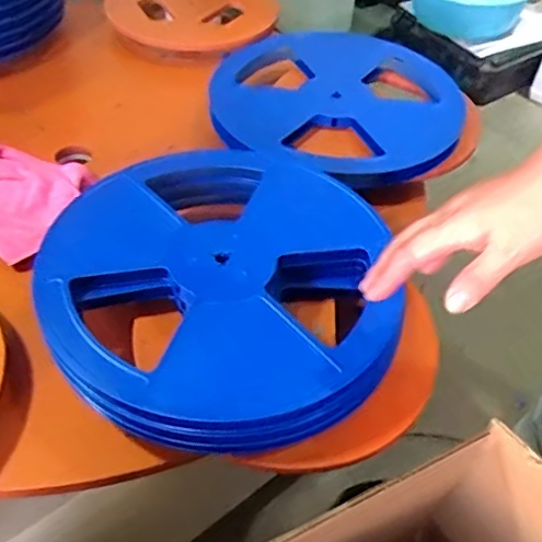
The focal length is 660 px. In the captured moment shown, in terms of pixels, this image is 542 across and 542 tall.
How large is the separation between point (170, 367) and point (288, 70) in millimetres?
527

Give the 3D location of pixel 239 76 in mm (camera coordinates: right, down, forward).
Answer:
(-42, -260, 878)

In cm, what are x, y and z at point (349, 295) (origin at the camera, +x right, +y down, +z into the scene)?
(7.7, 2.4, 64.5)

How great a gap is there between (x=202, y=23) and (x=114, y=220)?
1.688 feet

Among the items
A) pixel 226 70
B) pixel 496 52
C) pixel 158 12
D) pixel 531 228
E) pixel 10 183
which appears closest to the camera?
pixel 531 228

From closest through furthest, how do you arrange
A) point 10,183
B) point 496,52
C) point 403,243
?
1. point 403,243
2. point 10,183
3. point 496,52

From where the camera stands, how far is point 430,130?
80.8cm

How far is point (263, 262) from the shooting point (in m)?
0.590

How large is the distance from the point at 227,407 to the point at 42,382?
0.183 metres

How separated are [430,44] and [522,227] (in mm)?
1518

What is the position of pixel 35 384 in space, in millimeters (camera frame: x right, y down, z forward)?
(-205, 99, 569)

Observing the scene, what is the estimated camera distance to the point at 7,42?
35.63 inches

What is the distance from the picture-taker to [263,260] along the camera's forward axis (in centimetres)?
59.3

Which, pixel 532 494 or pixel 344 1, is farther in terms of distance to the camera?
pixel 344 1

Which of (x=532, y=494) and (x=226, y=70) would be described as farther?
(x=226, y=70)

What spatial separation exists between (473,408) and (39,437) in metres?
0.915

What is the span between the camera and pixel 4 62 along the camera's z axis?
0.919m

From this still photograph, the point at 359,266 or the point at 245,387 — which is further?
the point at 359,266

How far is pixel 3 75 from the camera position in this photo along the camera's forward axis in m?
0.931

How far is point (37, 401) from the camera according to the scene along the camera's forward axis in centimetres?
56.1

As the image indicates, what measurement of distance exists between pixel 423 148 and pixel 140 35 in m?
0.456

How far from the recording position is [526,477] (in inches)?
22.56

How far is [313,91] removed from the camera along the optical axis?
848 mm
